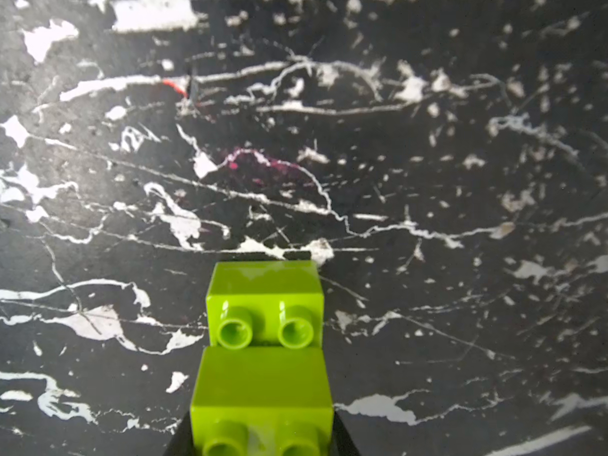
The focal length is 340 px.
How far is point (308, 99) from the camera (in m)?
0.09
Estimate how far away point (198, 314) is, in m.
0.12
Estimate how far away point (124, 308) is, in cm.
11.5
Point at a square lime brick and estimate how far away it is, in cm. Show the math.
Pixel: (264, 299)
Endpoints: (206, 305), (323, 304)
Span in pixels = sqrt((323 - 206)^2 + (305 - 304)^2) = 117 px
Actual span ≈ 2.9 cm
Distance = focal length * actual span / span in pixels = 340 * 2.9 / 117 = 8.4 cm
